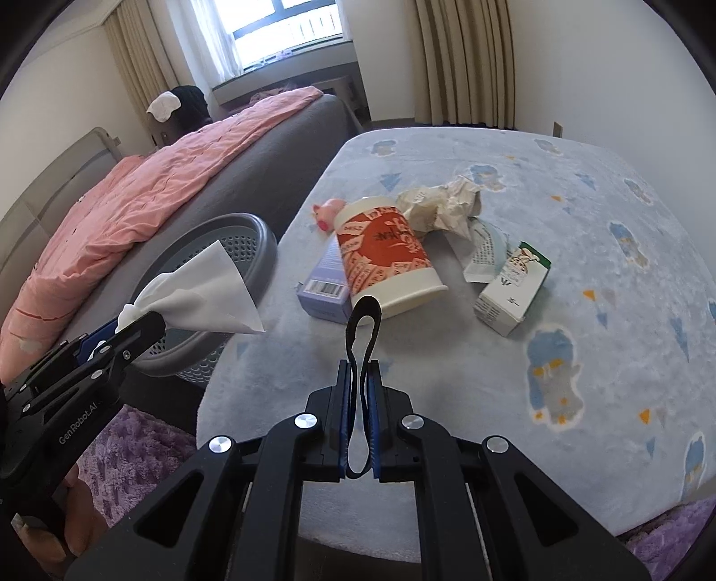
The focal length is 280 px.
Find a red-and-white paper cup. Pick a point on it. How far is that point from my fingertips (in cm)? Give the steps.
Where the fingertips would meet: at (361, 374), depth ≈ 12.9 cm
Red-and-white paper cup: at (386, 263), depth ≈ 17.2 cm
Forward = object depth - fingertip depth = 17.2 - 12.9 = 4.3 cm
Right of the fingertips ≈ 1.6 cm
Down from the fingertips ≈ -5.9 cm
Distance = √(forward² + right² + down²) = √(4.3² + 1.6² + (-5.9)²) = 7.5 cm
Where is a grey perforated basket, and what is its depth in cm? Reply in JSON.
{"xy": [185, 354], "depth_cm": 23.0}
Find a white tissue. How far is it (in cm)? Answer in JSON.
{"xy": [205, 295], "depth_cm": 14.3}
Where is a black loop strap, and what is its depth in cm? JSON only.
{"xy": [366, 307], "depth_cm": 12.4}
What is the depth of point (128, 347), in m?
0.107
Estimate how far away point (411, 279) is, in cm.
16.8
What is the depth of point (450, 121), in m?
1.523
